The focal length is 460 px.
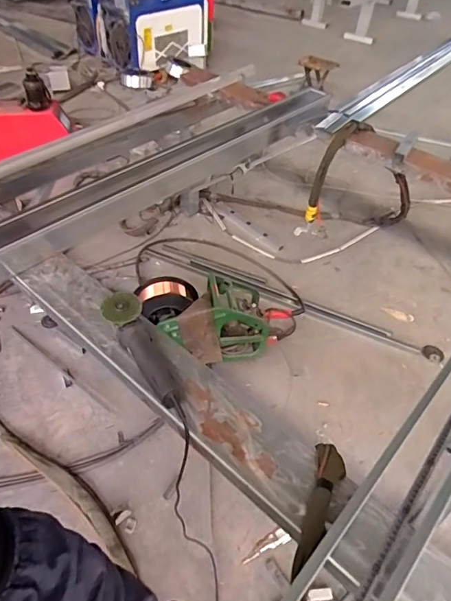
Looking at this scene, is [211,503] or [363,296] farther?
[363,296]

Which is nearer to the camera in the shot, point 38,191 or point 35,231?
point 35,231

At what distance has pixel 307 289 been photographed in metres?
2.175

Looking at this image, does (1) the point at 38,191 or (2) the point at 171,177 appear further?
(1) the point at 38,191

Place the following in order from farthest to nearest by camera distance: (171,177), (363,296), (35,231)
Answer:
(363,296)
(171,177)
(35,231)

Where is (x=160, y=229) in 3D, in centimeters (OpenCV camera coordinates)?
(-33.3, -36.3, 231.4)

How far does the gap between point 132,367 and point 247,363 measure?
2.769 feet

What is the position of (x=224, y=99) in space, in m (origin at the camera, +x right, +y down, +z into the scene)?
(-0.006, -0.935, 2.105)

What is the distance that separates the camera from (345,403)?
1752mm

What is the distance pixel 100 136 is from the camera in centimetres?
170.7

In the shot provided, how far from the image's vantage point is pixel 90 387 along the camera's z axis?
171.2cm

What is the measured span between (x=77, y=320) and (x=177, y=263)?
1143mm

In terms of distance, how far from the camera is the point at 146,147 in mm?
1978

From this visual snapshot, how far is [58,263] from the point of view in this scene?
1251 mm

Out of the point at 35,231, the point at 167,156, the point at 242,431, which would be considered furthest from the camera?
the point at 167,156

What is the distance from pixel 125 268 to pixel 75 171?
0.575 m

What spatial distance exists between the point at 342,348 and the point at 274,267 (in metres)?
0.556

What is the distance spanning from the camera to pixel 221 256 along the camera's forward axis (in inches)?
90.19

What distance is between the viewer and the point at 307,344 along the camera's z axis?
1932mm

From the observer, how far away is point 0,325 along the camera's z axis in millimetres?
1868

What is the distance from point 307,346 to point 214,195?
3.308 ft

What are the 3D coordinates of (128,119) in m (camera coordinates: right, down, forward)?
(-0.380, -0.714, 1.765)

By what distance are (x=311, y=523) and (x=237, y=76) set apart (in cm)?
193.9
